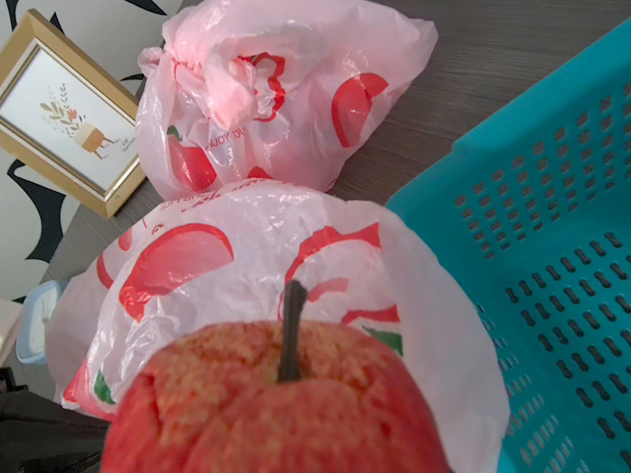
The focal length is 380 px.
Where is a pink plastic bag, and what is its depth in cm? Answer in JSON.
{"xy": [285, 66], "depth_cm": 24.8}
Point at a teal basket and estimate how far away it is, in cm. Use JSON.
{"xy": [627, 216], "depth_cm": 22.2}
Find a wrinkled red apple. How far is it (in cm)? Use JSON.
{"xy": [210, 437], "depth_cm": 6.2}
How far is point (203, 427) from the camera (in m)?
0.06
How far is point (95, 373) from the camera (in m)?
0.18
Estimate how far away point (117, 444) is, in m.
0.07
